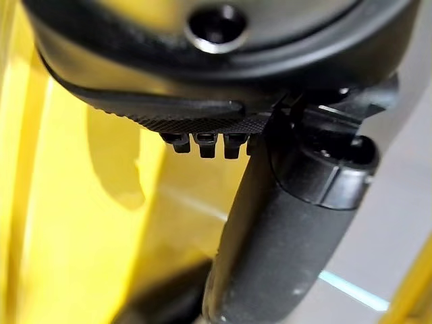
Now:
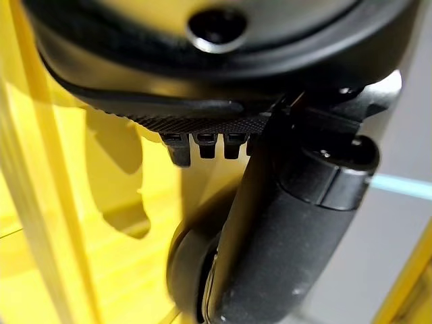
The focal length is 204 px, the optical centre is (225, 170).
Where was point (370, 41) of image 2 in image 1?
on the gripper
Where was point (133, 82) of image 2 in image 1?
on the gripper
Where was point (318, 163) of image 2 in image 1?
on the gripper
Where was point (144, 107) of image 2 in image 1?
on the gripper
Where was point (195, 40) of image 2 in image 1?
moved
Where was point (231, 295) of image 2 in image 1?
on the gripper
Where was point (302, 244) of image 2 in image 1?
on the gripper
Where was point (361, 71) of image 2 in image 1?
on the gripper
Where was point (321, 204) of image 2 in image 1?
on the gripper
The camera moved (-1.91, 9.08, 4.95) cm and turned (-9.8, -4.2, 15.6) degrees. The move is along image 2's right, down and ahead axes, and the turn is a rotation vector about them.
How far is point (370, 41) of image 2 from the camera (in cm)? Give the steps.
In image 1: it moves with the camera, so can't triangulate
Depth ≈ 4.1 cm
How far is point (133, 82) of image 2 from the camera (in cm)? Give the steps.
In image 1: it moves with the camera, so can't triangulate
Depth ≈ 5.3 cm
